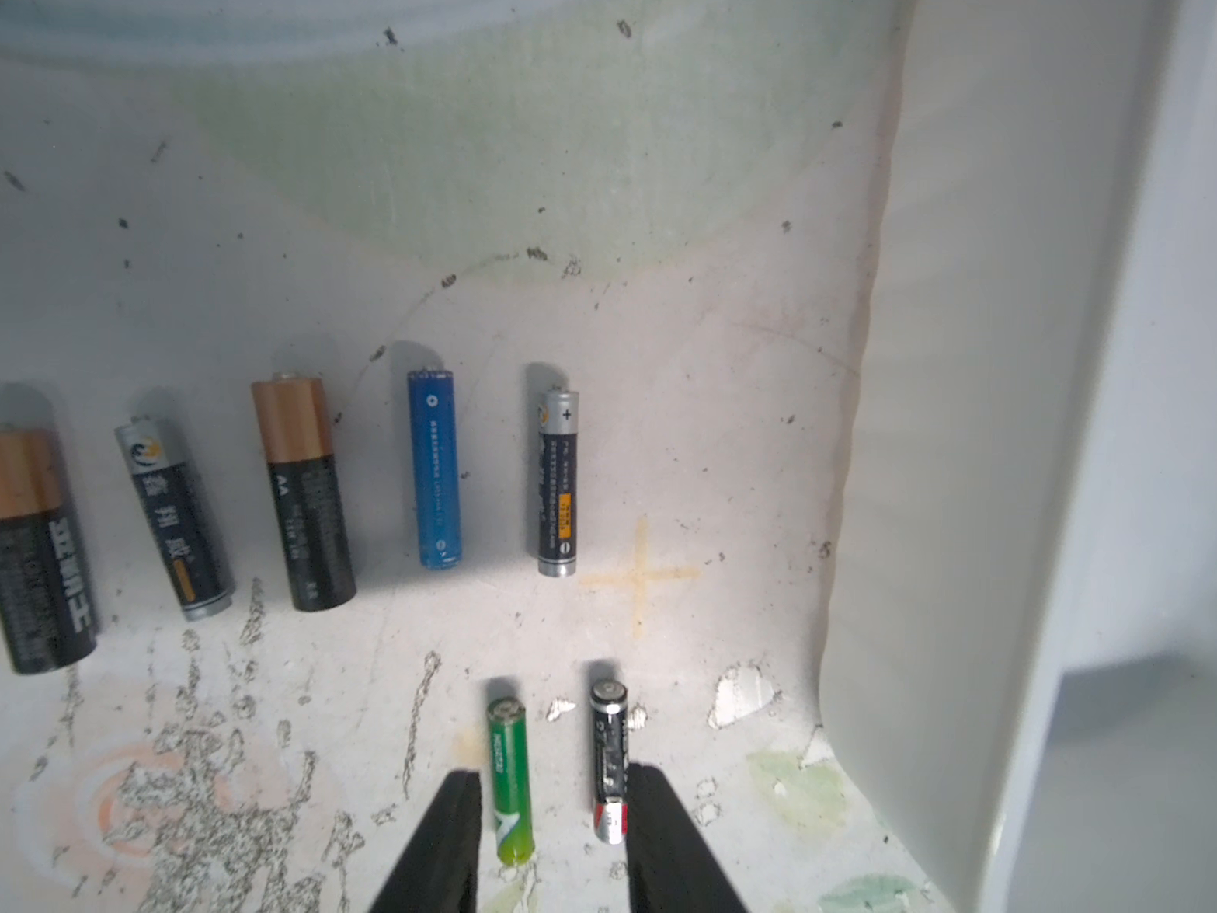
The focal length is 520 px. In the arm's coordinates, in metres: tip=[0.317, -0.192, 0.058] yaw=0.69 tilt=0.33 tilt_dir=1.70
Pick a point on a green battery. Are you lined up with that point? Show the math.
Green battery: at (504, 713)
Where the gripper would land: (527, 635)
Offset right in the picture ≈ -0.007 m
Offset up in the picture ≈ -0.018 m
Picture right, in the arm's axes = (cos(yaw), sin(yaw)) = (cos(0.69), sin(0.69)) = (0.771, 0.637)
Picture up, in the arm's axes = (-sin(yaw), cos(yaw)) = (-0.637, 0.771)
Move = offset right * picture right + offset up * picture up = -0.007 * (0.771, 0.637) + (-0.018) * (-0.637, 0.771) = (0.006, -0.018) m
Target = tip + move = (0.317, -0.192) + (0.006, -0.018) = (0.323, -0.210) m
Length of the move = sqrt(0.006^2 + (-0.018)^2) = 0.019 m
Lined up (within 0.02 m)? 0.019 < 0.02, so yes
